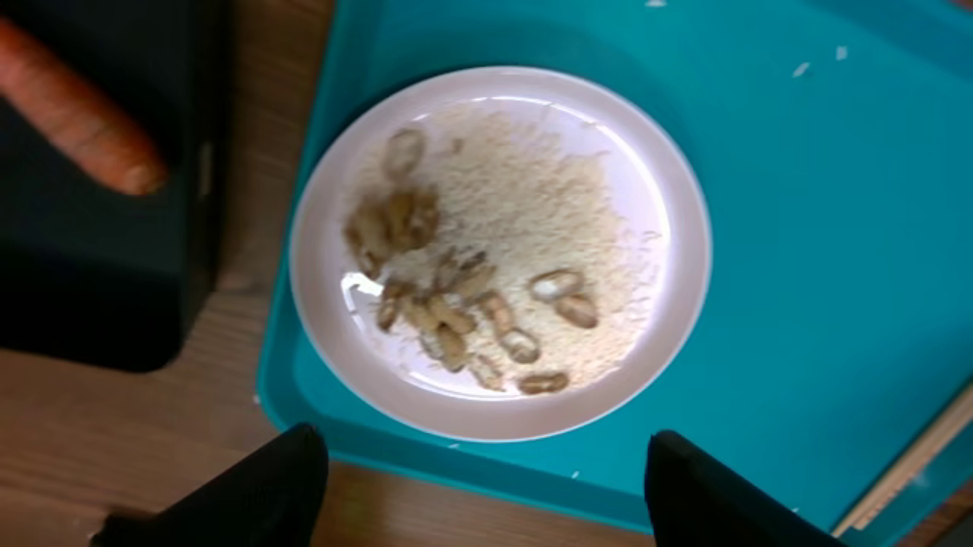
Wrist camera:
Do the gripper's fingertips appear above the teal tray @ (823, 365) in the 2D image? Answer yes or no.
No
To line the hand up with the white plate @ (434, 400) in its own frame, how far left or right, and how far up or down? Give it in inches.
1.1 in to the left, 4.2 in down
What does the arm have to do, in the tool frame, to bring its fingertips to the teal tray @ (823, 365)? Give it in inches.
7.4 in to the right, 3.7 in down, 6.1 in forward
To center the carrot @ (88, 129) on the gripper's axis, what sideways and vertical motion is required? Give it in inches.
5.9 in to the left, 1.6 in up
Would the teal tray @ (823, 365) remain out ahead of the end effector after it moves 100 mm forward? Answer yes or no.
Yes
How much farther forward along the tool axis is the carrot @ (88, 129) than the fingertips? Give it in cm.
12.0 cm
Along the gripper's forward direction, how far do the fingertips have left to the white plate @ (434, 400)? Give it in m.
0.141 m
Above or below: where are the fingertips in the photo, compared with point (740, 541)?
Above
